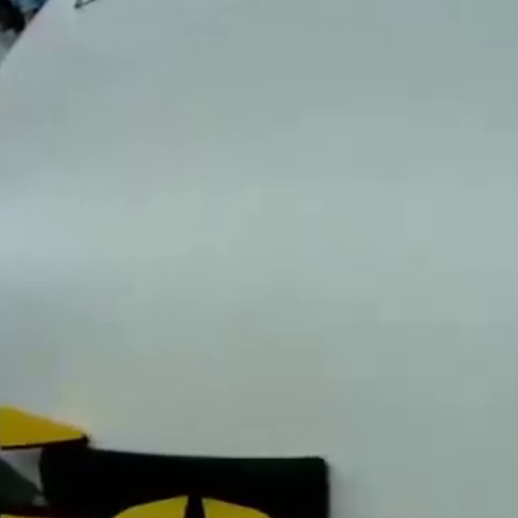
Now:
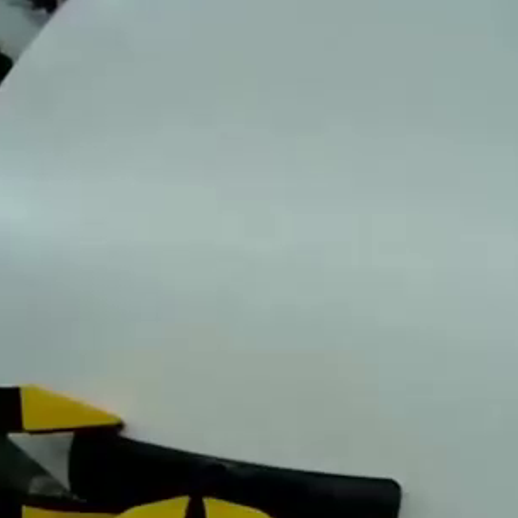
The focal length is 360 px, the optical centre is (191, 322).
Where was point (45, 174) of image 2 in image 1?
[15, 197]
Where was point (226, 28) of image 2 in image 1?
[178, 39]
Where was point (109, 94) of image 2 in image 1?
[71, 114]
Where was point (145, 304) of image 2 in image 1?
[110, 316]
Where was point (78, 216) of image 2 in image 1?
[47, 236]
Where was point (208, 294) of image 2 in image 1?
[165, 302]
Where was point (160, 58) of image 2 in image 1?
[117, 75]
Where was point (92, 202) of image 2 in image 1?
[59, 222]
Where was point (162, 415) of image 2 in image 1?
[131, 421]
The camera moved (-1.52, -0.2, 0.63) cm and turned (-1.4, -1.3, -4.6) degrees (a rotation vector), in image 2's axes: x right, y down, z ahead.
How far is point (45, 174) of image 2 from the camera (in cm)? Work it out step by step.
Match in image 1: (15, 197)
Lens distortion: too large to triangulate
Depth by eye ≈ 30.0 cm
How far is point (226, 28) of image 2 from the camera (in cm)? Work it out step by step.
Match in image 1: (178, 39)
Lens distortion: too large to triangulate
Depth by eye ≈ 21.4 cm
